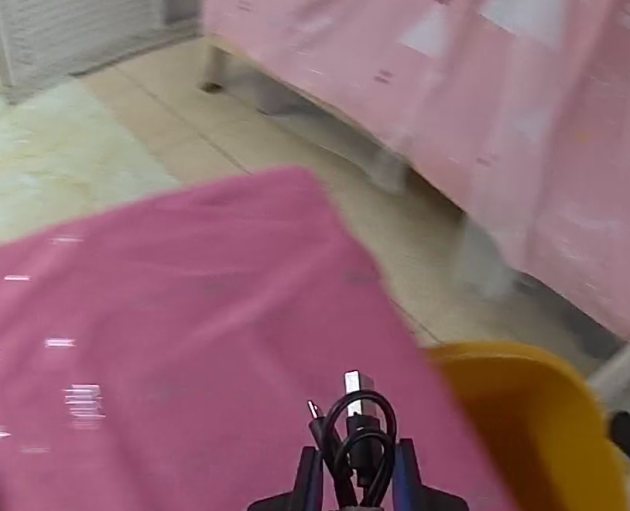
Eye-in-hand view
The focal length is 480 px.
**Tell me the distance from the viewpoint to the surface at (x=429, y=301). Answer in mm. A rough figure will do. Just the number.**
1217

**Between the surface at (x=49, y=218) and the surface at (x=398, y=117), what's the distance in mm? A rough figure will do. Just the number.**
1034

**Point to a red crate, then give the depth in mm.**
not found

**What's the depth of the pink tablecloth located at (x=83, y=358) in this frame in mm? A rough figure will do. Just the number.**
207

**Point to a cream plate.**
can't see any cream plate

